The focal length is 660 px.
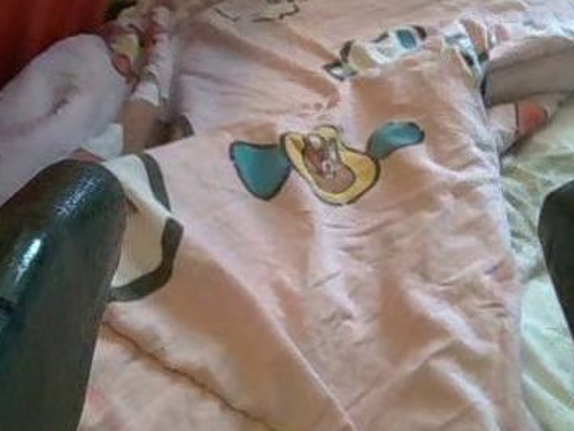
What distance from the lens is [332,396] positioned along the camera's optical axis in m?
0.32

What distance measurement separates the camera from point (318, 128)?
46.2cm

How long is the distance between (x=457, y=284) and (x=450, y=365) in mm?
53

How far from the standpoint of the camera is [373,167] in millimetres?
441

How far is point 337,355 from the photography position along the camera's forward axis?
33.6 cm

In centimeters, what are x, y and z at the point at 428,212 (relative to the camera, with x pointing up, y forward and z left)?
(0.2, 39.5, -8.6)

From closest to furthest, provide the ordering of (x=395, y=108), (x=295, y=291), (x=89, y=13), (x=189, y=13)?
1. (x=295, y=291)
2. (x=395, y=108)
3. (x=89, y=13)
4. (x=189, y=13)

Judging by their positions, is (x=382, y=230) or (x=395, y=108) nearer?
(x=382, y=230)

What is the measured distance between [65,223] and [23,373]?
0.02 meters

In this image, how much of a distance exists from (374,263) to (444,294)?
4.6 cm

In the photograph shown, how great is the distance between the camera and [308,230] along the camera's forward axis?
0.39m

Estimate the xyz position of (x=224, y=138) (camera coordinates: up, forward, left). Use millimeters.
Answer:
(53, 439, 43)

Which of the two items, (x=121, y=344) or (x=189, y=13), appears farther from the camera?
(x=189, y=13)

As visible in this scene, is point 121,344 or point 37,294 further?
point 121,344

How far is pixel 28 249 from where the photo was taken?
72 mm

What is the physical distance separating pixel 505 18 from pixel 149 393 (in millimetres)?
625

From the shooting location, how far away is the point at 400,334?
1.112 feet

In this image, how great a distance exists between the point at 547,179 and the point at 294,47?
0.911 feet

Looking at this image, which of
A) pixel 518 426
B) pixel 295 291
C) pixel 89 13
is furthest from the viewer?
pixel 89 13

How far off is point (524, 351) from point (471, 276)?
0.07 m

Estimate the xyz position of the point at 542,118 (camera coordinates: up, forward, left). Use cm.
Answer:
(8.9, 58.6, -23.5)

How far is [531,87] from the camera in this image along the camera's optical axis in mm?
592

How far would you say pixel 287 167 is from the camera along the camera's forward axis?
16.69 inches
